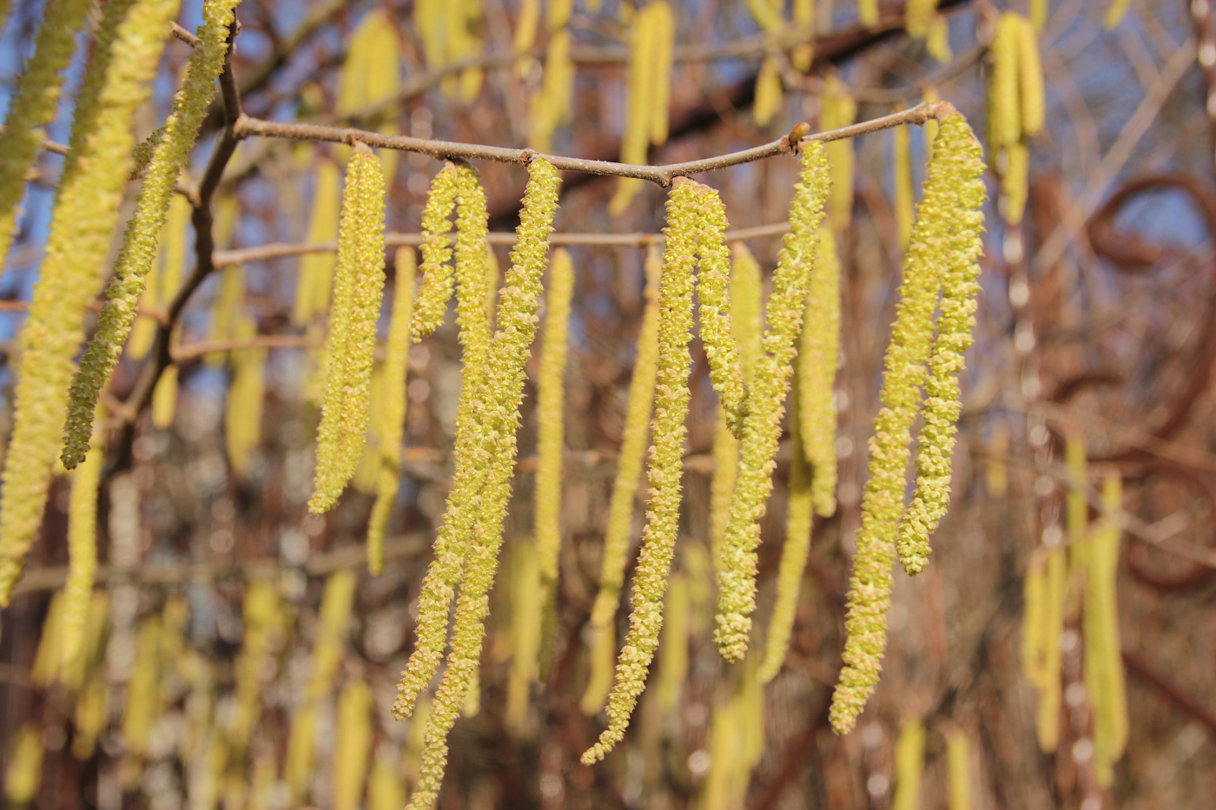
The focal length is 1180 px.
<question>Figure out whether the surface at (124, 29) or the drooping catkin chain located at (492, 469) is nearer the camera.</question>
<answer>The surface at (124, 29).</answer>
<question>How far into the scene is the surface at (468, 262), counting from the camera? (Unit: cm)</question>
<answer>15.0 cm.</answer>
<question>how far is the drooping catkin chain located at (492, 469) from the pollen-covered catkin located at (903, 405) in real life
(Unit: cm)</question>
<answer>5.1 cm.</answer>
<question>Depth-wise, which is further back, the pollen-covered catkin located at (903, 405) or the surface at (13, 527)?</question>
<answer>The pollen-covered catkin located at (903, 405).</answer>
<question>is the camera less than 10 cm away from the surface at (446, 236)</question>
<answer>No.</answer>
